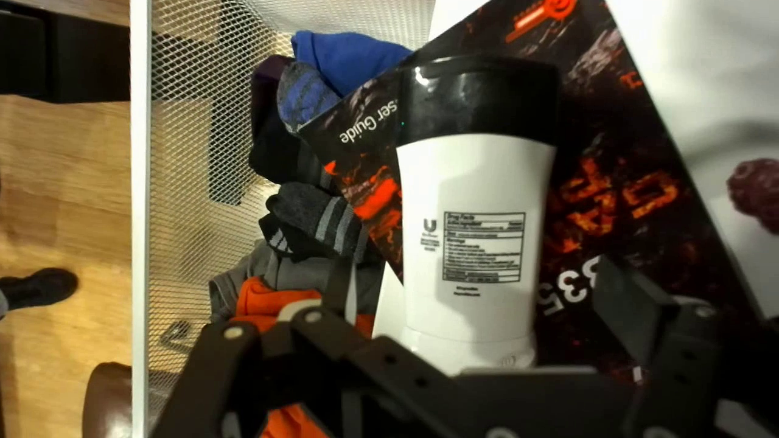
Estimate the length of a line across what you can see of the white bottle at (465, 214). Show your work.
True span ≈ 6.2 cm
Edge pixels: (402, 212), (543, 217)
Span in the image = √((543 − 402)² + (217 − 212)²) = 141 px
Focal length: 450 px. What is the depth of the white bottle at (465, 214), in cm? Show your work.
Distance = focal length × true span / span in the image = 450 × 6.2 / 141 = 19.8 cm
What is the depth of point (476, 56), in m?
0.178
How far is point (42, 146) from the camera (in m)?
1.340
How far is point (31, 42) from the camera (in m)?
0.501
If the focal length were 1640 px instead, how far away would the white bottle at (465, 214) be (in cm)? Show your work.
Distance = focal length × true span / span in the image = 1640 × 6.2 / 141 = 72.1 cm
